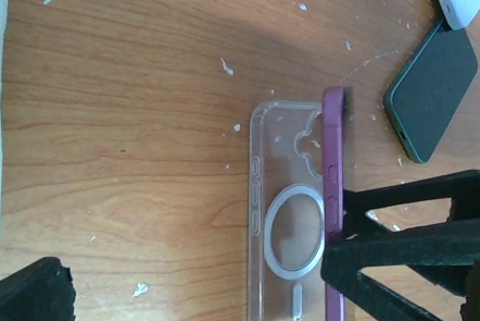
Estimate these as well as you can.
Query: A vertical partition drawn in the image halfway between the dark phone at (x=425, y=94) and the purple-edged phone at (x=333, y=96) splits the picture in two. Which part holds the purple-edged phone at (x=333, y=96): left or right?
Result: Left.
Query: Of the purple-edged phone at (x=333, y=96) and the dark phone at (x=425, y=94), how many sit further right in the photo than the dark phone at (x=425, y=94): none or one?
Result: None.
